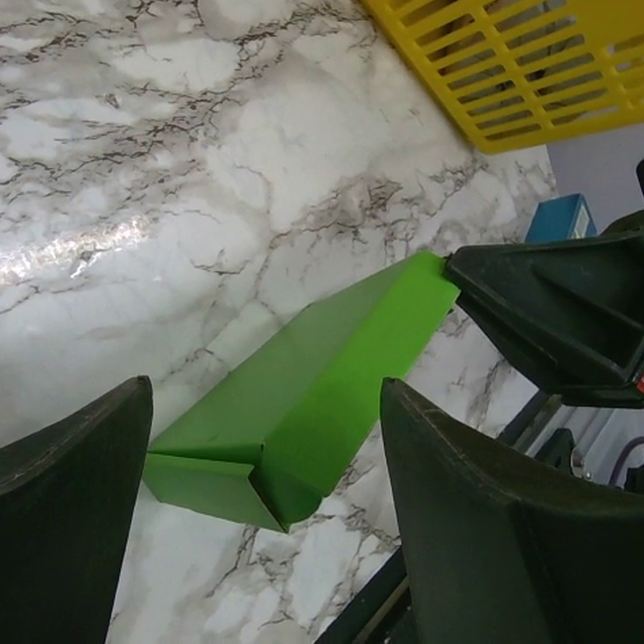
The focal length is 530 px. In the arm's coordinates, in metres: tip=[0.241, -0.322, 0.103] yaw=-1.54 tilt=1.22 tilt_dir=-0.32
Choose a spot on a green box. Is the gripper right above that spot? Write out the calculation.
Green box: pixel (258, 453)
Where the gripper would land: (120, 404)
Error right in the image ≈ 0.001 m
Error up in the image ≈ -0.017 m
Image right, in the arm's axes = (cos(yaw), sin(yaw)) = (cos(-1.54), sin(-1.54)) = (0.031, -1.000)
Image up, in the arm's axes = (-sin(yaw), cos(yaw)) = (1.000, 0.031)
Move = error right × image right + error up × image up = 0.001 × (0.031, -1.000) + (-0.017) × (1.000, 0.031) = (-0.017, -0.002) m
Goal = tip + move = (0.241, -0.322) + (-0.017, -0.002) = (0.224, -0.324) m
Distance to move = √((-0.017)² + (-0.002)²) = 0.017 m
Lined up (within 0.02 m)? 0.017 < 0.02, so yes
